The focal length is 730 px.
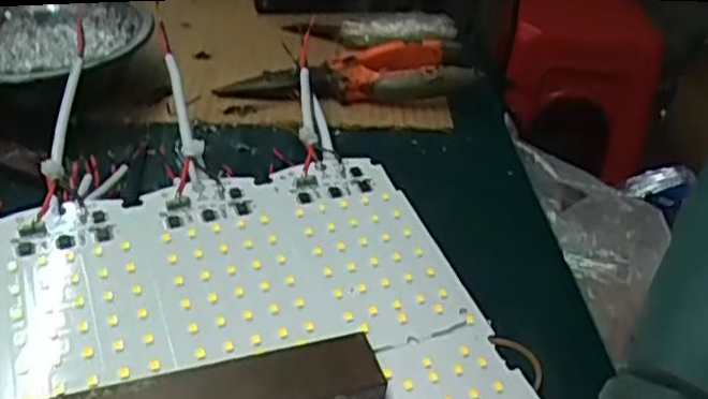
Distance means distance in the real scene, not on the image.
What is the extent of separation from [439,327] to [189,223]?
0.314ft

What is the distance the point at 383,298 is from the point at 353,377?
0.042m

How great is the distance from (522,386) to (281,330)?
0.080 metres

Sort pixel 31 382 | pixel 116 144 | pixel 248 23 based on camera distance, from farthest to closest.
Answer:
pixel 248 23 > pixel 116 144 > pixel 31 382

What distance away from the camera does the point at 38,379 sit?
0.213 metres

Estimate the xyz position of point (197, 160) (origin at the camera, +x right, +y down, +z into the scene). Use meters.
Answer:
(-0.060, -0.015, 0.278)

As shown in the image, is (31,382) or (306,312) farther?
(306,312)

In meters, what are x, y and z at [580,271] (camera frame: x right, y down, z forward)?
(0.177, 0.056, 0.569)

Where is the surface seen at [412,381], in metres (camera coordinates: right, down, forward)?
(0.018, 0.057, 0.228)

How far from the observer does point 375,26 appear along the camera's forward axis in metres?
0.458

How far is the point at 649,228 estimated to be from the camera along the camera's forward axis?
63.6 centimetres

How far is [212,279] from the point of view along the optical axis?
248 millimetres

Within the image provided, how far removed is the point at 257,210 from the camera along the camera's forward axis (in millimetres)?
271

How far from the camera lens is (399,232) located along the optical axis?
10.87 inches

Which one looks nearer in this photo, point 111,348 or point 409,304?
point 111,348

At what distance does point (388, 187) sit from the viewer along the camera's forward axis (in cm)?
29.1

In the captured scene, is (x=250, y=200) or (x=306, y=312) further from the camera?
(x=250, y=200)

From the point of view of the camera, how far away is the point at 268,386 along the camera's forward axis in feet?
0.687

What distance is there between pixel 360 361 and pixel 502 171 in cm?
20.0

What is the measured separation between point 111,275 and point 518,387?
0.453 ft

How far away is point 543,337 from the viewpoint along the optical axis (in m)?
0.301

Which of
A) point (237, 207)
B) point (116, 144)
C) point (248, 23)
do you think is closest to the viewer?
point (237, 207)

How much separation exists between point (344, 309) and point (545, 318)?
0.107m
